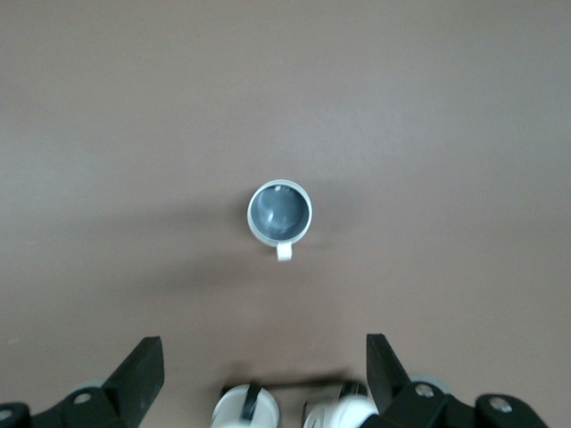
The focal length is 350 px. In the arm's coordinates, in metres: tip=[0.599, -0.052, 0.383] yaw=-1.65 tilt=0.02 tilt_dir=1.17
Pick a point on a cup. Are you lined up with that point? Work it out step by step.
Cup: pixel (280, 211)
Spot straight below the gripper: (282, 232)
Offset right in the picture ≈ -0.003 m
Offset up in the picture ≈ 0.028 m
Picture right, in the arm's axes = (cos(yaw), sin(yaw)) = (cos(-1.65), sin(-1.65)) = (-0.079, -0.997)
Picture up, in the arm's axes = (-sin(yaw), cos(yaw)) = (0.997, -0.079)
Move = offset right * picture right + offset up * picture up = -0.003 * (-0.079, -0.997) + 0.028 * (0.997, -0.079) = (0.028, 0.001) m
Target = tip + move = (0.599, -0.052) + (0.028, 0.001) = (0.627, -0.051) m
Length of the move = sqrt(0.028^2 + 0.001^2) = 0.028 m
Lined up (within 0.02 m)? 0.028 >= 0.02, so no
